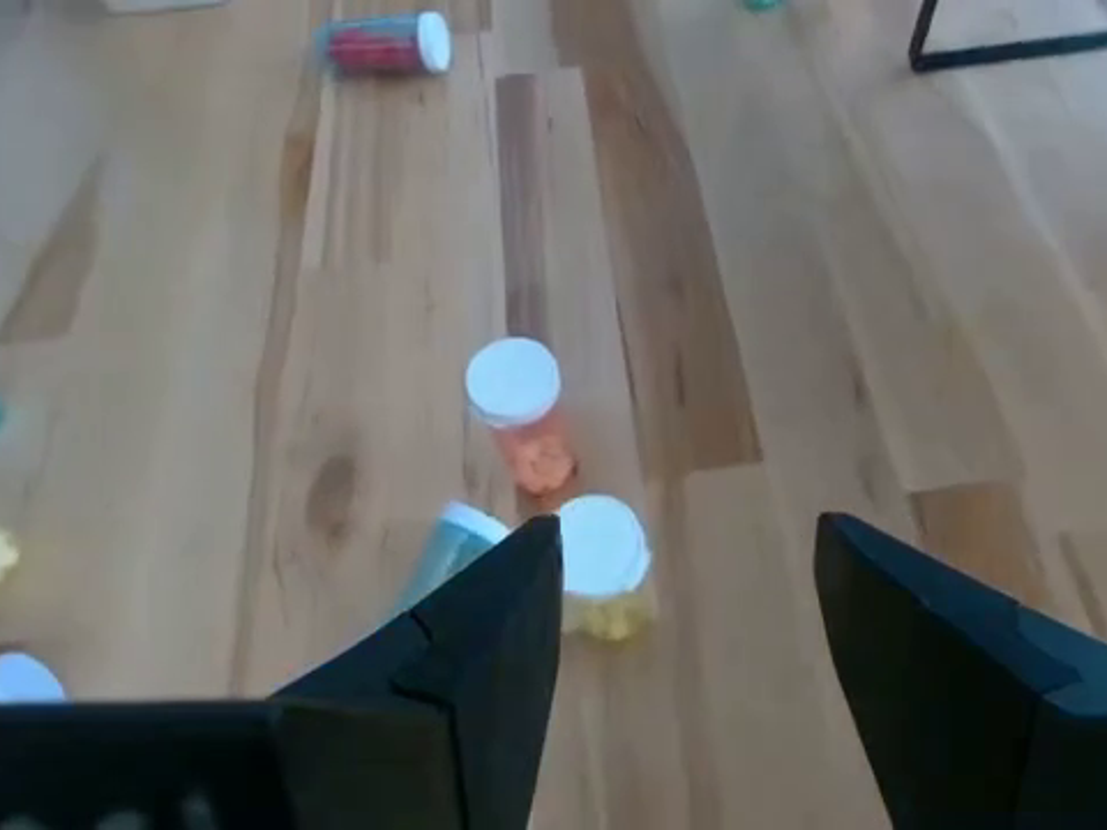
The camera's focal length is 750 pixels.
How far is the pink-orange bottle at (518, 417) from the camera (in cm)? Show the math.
Physical size: about 2.1 cm
Opposite edges: (484, 424), (559, 410)
Size in the image = sqrt((559 - 484)^2 + (424 - 410)^2) = 76 px
Distance = focal length * physical size / size in the image = 750 * 2.1 / 76 = 20.7 cm
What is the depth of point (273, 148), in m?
0.353
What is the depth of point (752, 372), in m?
0.277
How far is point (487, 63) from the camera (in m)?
0.377
